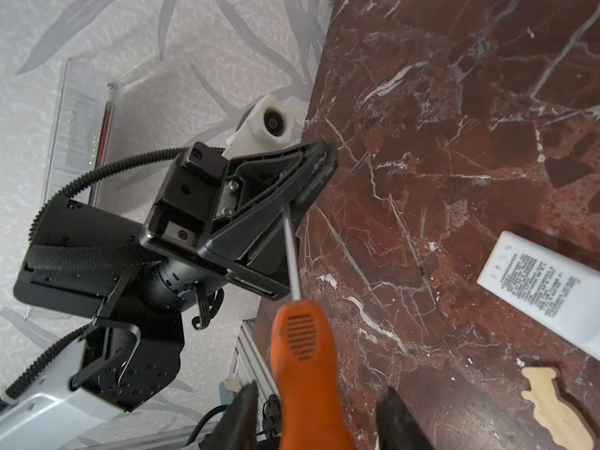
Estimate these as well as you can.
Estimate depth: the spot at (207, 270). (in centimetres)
18.1 centimetres
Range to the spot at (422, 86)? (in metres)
0.359 metres
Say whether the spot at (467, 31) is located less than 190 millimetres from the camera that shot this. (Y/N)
N
